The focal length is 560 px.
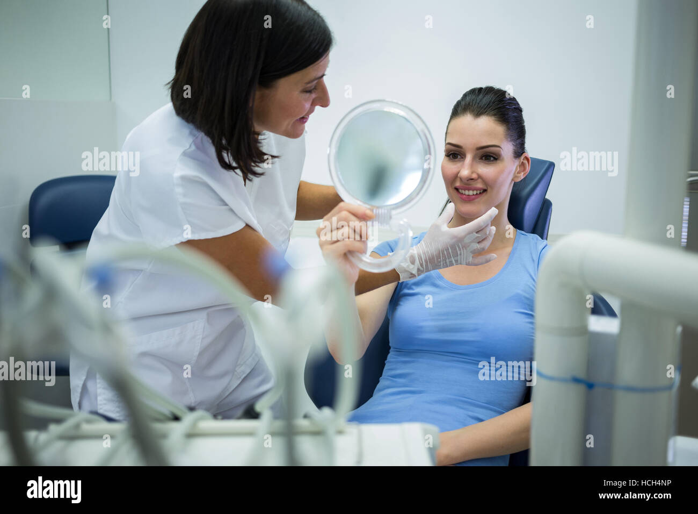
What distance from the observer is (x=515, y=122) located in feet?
4.87

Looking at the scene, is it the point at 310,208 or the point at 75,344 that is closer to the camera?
the point at 75,344

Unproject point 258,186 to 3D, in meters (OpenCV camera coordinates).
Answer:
(-0.21, -0.16, 1.29)

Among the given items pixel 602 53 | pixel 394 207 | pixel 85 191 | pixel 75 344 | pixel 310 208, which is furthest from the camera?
pixel 602 53

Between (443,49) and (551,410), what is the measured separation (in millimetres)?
2569

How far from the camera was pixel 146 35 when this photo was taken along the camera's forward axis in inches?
116

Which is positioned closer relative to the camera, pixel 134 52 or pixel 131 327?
pixel 131 327

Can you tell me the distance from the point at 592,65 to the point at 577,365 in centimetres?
261

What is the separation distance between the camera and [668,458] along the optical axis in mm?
485

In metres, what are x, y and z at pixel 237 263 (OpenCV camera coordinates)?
(-0.20, 0.01, 1.02)

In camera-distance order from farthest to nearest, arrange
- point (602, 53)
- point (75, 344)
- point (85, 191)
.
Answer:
point (602, 53) → point (85, 191) → point (75, 344)

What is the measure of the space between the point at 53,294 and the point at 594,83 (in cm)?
287

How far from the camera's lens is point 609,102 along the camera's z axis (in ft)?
8.89

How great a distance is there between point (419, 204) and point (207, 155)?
78.5 inches

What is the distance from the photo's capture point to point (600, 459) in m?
0.51

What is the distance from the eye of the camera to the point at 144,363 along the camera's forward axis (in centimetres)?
111

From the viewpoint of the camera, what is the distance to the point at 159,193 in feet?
3.32

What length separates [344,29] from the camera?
2.83 m

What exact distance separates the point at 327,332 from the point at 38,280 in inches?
38.4

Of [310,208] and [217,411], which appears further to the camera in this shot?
[310,208]

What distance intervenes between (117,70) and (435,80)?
66.2 inches

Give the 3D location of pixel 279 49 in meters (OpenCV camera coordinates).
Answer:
(-0.12, -0.37, 1.01)

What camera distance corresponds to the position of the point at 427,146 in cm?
96
